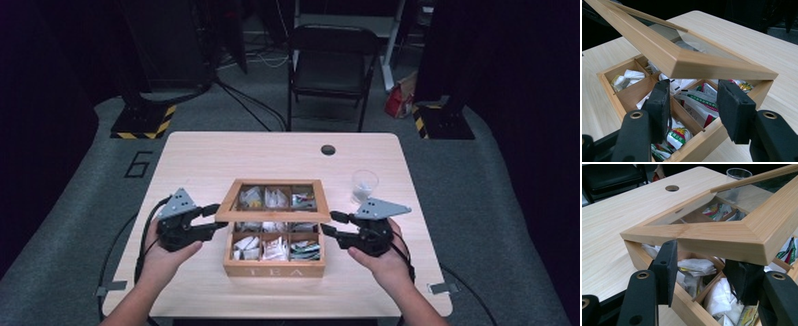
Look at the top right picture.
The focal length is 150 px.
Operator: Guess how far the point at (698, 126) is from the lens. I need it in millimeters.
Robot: 196 mm from the camera.
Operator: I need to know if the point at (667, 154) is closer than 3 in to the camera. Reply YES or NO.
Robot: NO
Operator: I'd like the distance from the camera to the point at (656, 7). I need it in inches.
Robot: Depth: 48 in.
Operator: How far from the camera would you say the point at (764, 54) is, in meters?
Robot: Its depth is about 0.43 m.
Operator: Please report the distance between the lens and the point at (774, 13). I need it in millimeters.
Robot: Looks like 1786 mm.
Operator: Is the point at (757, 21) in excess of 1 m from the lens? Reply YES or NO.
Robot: YES
